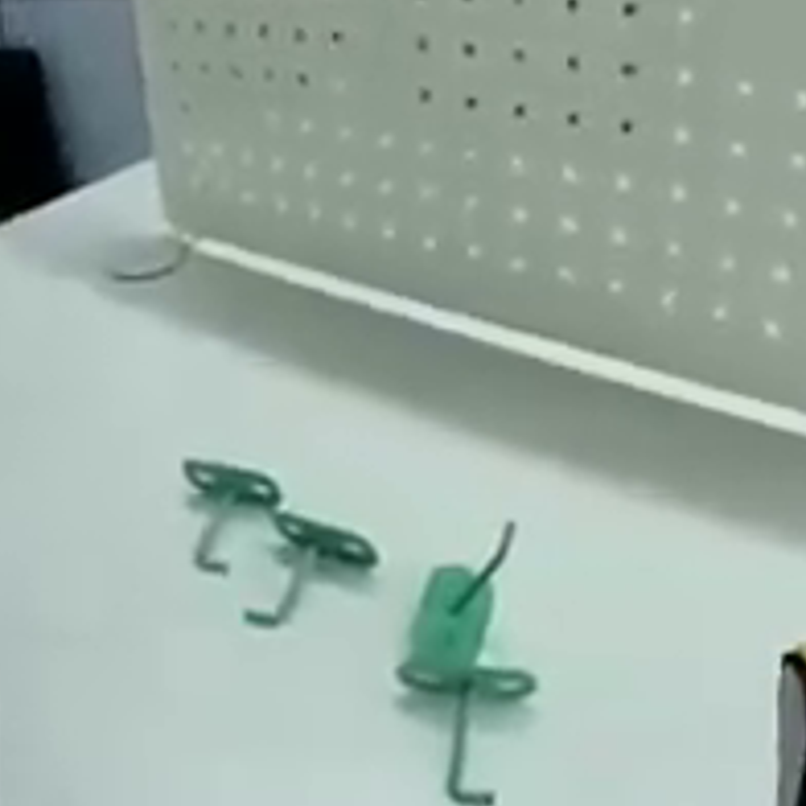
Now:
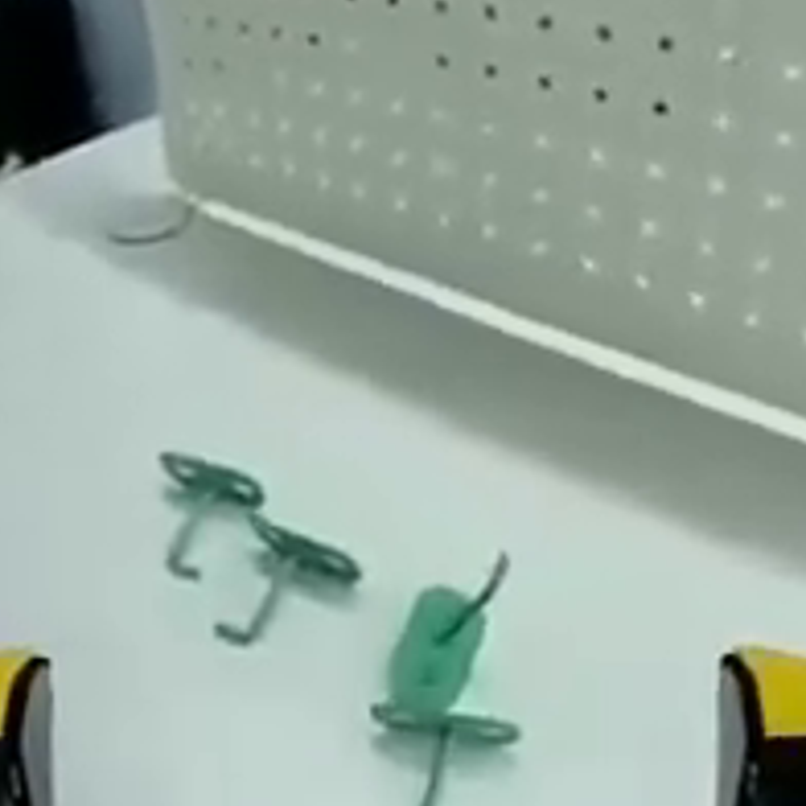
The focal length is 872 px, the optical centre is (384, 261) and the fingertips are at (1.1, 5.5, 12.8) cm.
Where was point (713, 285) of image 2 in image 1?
[682, 284]
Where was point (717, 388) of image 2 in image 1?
[683, 380]
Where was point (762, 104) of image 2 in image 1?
[718, 119]
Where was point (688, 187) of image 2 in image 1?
[654, 196]
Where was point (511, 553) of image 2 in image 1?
[515, 527]
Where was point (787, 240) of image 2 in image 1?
[746, 240]
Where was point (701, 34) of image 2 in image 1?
[661, 60]
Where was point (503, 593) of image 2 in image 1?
[508, 564]
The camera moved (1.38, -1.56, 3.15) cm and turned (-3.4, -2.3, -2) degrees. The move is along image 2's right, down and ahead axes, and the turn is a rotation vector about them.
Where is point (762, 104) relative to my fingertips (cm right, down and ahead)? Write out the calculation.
Same point in image 1: (718, 119)
Lens distortion: too large to triangulate
Depth by eye ≈ 29.2 cm
Right of the camera ≈ 13.8 cm
Down from the camera ≈ -5.7 cm
Offset = (right, down, depth) - fingertips = (13.8, -5.7, 29.2) - (1.1, 5.5, 12.8) = (12.7, -11.2, 16.4) cm
Between the fingers? no
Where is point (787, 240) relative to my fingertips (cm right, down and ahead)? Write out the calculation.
Same point in image 1: (746, 240)
Lens distortion: large, but it has little effect on this depth
Corrected for the turn = (746, 240) rotated by (3.4, 2.3, 2) degrees = (790, 201)
Shift in y = 201 - 240 = -39 px
Pixels from centre = 201 - 261 = -60 px
Depth = (focal length * move down - pixels from centre * move ahead) / shift = (872 * (-1.56) - (-60) * 3.15) / (-39) = (-1360.32 - (-189)) / (-39) = -1171.32 / (-39) = 30.0 cm
Right of the camera ≈ 15.0 cm
Down from the camera ≈ -0.8 cm
Offset = (right, down, depth) - fingertips = (15.0, -0.8, 30.0) - (1.1, 5.5, 12.8) = (13.9, -6.3, 17.2) cm
Between the fingers? no
